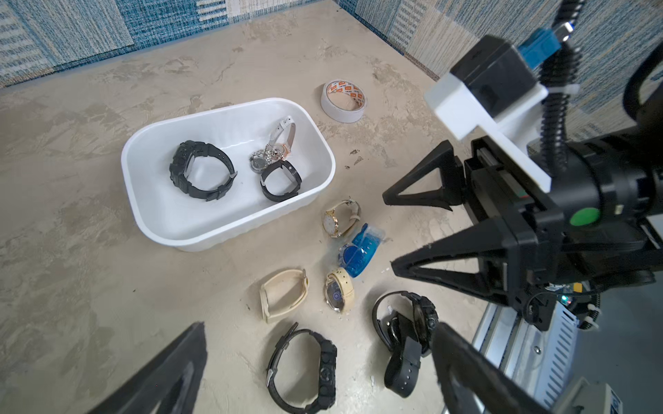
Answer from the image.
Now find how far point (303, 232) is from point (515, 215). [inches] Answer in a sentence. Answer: Measured point to point, point (515, 215) and point (303, 232) are 9.6 inches apart.
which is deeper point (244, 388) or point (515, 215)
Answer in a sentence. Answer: Comparing point (244, 388) with point (515, 215), the object at greater depth is point (244, 388).
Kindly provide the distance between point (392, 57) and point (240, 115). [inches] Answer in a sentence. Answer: Going straight from point (392, 57) to point (240, 115) covers 17.6 inches.
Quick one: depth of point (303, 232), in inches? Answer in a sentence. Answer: The camera is separated from point (303, 232) by 13.2 inches.
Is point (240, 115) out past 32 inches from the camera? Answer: no
